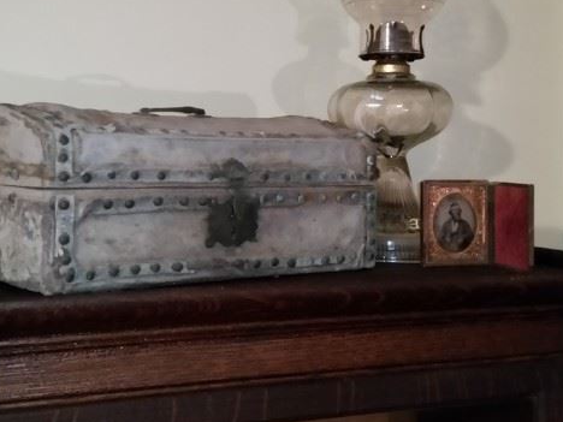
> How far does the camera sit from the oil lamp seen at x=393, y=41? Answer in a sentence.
Seen from the camera, the oil lamp seen at x=393, y=41 lies at a depth of 5.1ft.
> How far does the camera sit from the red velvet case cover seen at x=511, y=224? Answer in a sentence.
Seen from the camera, the red velvet case cover seen at x=511, y=224 lies at a depth of 4.8ft.
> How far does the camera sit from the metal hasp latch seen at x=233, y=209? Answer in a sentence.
Seen from the camera, the metal hasp latch seen at x=233, y=209 lies at a depth of 4.2ft.
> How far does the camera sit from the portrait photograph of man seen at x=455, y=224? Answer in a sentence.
Seen from the camera, the portrait photograph of man seen at x=455, y=224 lies at a depth of 4.8ft.
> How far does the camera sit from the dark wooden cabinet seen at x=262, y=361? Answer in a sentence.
Seen from the camera, the dark wooden cabinet seen at x=262, y=361 lies at a depth of 4.3ft.
